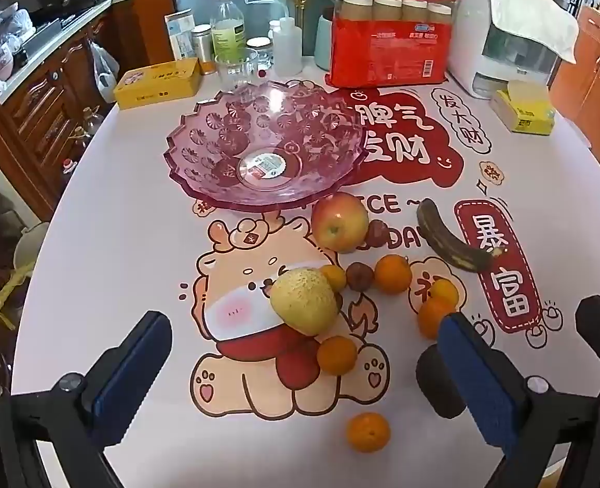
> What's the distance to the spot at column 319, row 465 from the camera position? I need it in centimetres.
Approximately 26 centimetres.
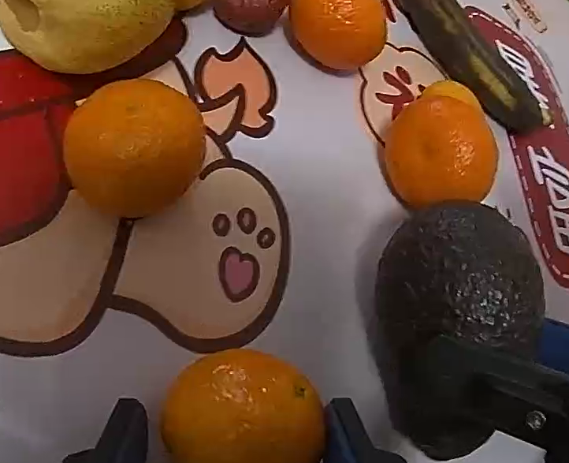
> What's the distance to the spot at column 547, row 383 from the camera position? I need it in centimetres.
Approximately 10 centimetres.
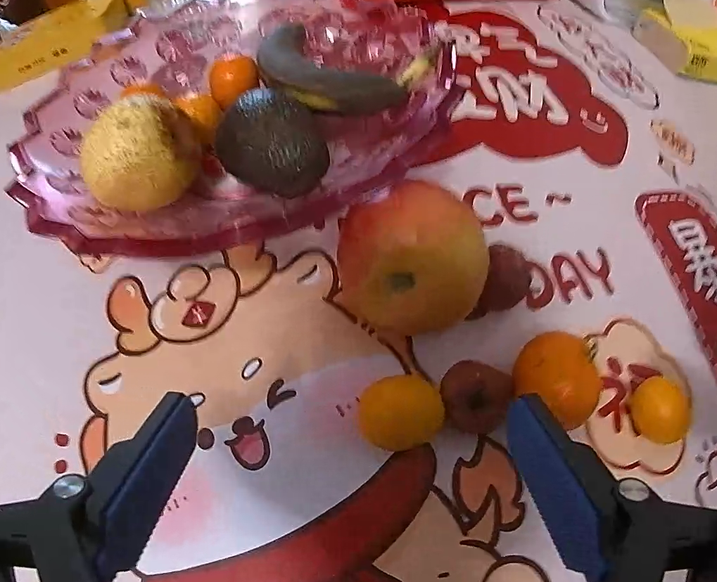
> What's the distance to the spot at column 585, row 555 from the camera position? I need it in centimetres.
Approximately 6 centimetres.
